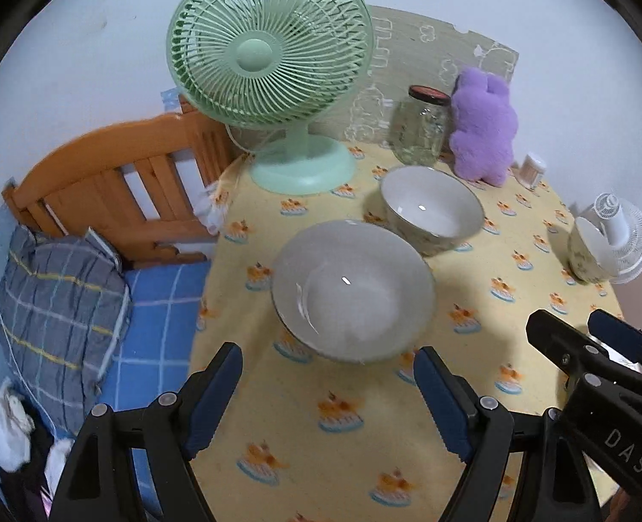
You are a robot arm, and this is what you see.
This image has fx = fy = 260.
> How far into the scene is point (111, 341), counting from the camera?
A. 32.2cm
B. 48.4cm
B.
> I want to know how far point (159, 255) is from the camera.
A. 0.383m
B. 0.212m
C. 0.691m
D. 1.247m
C.
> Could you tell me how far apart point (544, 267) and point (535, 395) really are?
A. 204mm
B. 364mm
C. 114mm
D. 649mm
A.
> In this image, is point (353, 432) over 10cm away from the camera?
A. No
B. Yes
B.
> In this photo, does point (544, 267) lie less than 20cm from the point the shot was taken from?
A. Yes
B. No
B.
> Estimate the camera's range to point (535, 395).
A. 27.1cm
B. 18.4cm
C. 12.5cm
B.
